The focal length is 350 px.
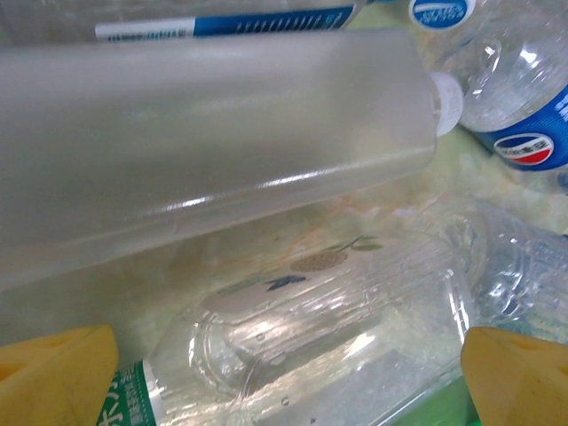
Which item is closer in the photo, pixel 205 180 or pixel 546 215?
pixel 205 180

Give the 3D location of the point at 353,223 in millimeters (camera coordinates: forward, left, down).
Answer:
(177, -35, 5)

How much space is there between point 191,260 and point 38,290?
54mm

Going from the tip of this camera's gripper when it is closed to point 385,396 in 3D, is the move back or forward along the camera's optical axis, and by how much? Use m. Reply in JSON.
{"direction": "forward", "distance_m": 0.033}

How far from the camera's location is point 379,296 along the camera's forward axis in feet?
0.408

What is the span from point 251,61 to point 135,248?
62 mm

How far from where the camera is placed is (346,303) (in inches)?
4.78

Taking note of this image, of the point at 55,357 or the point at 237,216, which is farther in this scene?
the point at 237,216

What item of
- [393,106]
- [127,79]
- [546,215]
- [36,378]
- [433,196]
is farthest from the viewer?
[546,215]

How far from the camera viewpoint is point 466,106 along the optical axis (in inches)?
6.86

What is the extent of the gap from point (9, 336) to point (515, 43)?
23.9 cm

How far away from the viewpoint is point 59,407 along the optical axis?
2.83 inches

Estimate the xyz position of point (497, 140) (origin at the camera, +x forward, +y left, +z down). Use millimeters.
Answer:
(187, -115, -39)

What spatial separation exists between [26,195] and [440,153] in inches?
7.82

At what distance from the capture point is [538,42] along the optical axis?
159 mm

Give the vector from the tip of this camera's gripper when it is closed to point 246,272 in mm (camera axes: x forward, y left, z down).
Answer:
(58, 18, -4)

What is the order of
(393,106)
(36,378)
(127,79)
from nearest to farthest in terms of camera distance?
(36,378)
(127,79)
(393,106)

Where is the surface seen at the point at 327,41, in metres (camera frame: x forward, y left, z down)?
(0.113, -0.014, -0.056)

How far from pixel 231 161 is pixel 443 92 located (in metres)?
0.101

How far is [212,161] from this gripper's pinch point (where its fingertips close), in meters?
0.049

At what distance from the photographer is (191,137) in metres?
0.094

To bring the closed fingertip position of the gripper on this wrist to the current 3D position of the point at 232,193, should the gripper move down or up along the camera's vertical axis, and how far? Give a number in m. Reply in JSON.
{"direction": "up", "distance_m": 0.035}

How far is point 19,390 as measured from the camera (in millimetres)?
61

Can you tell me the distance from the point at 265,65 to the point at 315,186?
39 mm

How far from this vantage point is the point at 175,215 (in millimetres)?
92

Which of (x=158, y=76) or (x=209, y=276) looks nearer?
(x=158, y=76)

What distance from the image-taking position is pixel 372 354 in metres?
0.126
